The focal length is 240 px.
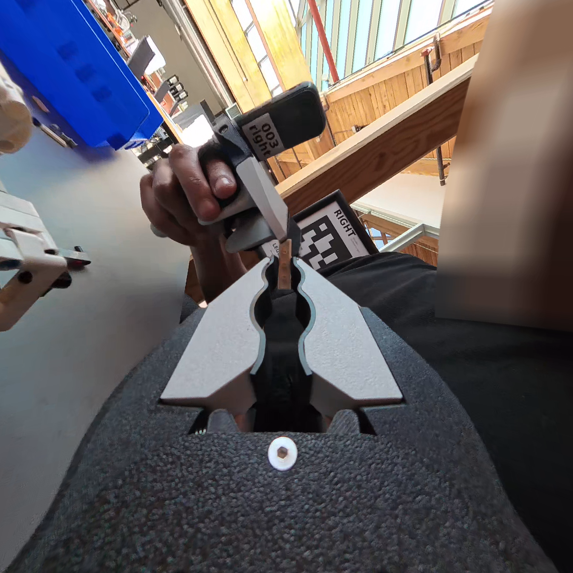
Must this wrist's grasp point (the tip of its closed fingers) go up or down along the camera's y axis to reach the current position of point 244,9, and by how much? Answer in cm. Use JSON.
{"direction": "up", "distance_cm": 568.1}

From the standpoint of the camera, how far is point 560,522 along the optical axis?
0.147 metres

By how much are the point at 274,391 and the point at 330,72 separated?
5483mm

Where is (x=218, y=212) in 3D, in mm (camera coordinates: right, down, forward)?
(-48, -52, 170)

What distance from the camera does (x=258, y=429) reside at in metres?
0.221

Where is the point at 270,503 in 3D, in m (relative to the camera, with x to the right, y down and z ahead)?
(-0.003, 0.039, 0.043)

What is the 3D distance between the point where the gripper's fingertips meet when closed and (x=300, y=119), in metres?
0.164

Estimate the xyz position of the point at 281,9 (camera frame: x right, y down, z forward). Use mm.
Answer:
(-83, -4641, 4031)

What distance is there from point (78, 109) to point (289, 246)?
15.68 inches

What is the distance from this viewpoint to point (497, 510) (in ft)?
0.149

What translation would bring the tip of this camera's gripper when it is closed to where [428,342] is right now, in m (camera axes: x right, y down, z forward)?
(0.152, 0.074, 0.105)

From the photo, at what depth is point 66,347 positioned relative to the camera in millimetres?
147

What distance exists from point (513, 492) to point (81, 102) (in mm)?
595

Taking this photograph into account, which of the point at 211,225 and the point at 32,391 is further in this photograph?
the point at 211,225

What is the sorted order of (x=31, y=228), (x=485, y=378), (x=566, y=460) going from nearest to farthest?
(x=31, y=228) < (x=566, y=460) < (x=485, y=378)

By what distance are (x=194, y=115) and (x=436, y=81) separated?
183.16 inches

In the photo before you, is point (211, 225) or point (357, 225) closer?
point (211, 225)

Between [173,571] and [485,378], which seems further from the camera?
[485,378]

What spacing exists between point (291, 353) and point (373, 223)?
4.331m

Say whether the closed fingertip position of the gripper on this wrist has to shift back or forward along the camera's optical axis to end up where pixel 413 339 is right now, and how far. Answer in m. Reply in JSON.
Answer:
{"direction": "forward", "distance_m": 0.109}

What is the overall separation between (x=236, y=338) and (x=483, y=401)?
0.769ft

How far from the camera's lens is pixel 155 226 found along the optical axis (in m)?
0.216

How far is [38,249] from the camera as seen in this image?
90mm

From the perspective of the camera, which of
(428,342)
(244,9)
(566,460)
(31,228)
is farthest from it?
(244,9)

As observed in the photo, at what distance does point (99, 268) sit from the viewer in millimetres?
215

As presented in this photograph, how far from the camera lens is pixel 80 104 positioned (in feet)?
1.055

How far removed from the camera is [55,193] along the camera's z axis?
0.221m
